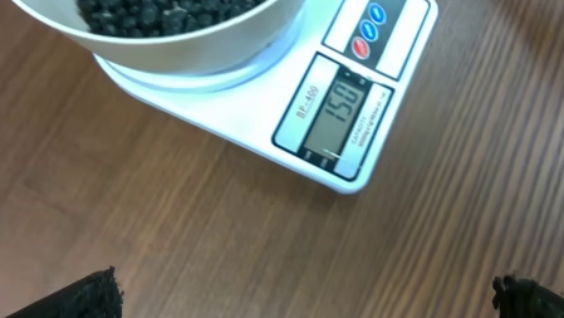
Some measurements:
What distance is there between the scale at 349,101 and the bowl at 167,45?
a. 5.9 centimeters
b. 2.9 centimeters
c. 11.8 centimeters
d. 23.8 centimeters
c. 11.8 centimeters
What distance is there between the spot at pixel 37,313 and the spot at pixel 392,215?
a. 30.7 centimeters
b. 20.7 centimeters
b. 20.7 centimeters
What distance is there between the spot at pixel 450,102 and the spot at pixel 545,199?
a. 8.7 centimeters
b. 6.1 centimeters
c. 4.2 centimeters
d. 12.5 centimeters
a. 8.7 centimeters
